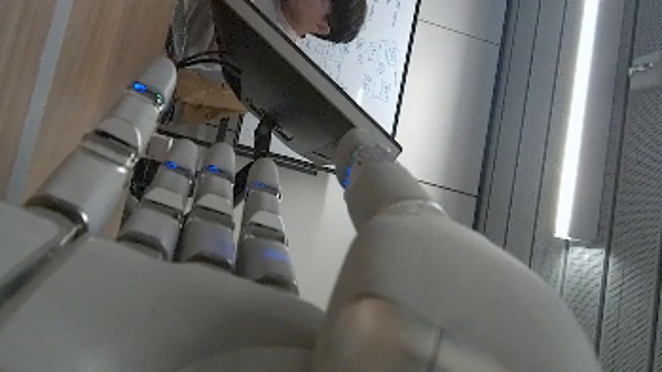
Range to the spot at pixel (649, 232)? Round it.
157 cm

Estimate the distance that separates the spot at pixel (649, 232) and the spot at pixel (545, 238). Round it.
46 cm

What's the z-distance of the spot at pixel (545, 238) from the camera? Round it.
200 cm

Tell me which of the spot at pixel (401, 74) and the spot at pixel (200, 19) is more distant from the lens.
the spot at pixel (401, 74)

depth of the spot at pixel (647, 297)
Round it.
153 cm

what depth is the spot at pixel (404, 133) at
Round it.
239 cm

I want to know how far the spot at pixel (401, 74) is from the spot at pixel (200, 19). Round it.
120 cm

